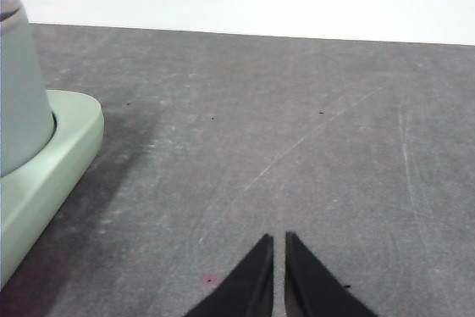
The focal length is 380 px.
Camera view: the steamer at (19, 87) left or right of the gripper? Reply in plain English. The side of the gripper that the steamer at (19, 87) is on is the left.
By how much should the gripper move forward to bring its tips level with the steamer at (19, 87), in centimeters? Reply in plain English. Ignoring sideways offset, the steamer at (19, 87) is ahead of the fingertips along the approach axis by 13.0 centimeters.
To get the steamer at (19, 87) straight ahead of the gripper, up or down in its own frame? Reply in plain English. In gripper coordinates, the vertical direction toward the steamer at (19, 87) is up.
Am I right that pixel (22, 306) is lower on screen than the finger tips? Yes.
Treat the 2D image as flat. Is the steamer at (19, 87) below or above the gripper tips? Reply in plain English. The steamer at (19, 87) appears above the gripper tips in the 2D image.
